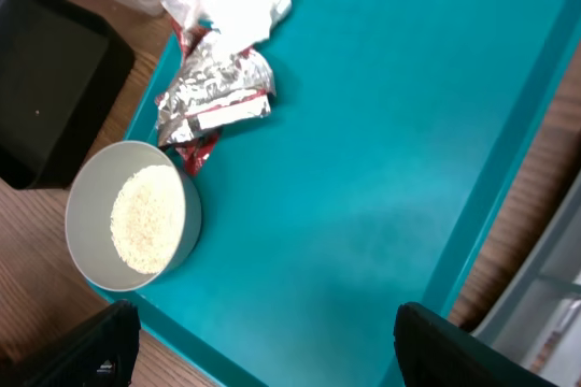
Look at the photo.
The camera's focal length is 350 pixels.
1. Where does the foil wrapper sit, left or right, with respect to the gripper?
left
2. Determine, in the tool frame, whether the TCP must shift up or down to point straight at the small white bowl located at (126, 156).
down
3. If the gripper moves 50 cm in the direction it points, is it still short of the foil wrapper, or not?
nope
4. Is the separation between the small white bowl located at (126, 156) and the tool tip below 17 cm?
nope
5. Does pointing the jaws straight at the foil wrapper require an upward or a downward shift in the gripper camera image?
up
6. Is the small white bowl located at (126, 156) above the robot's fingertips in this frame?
yep
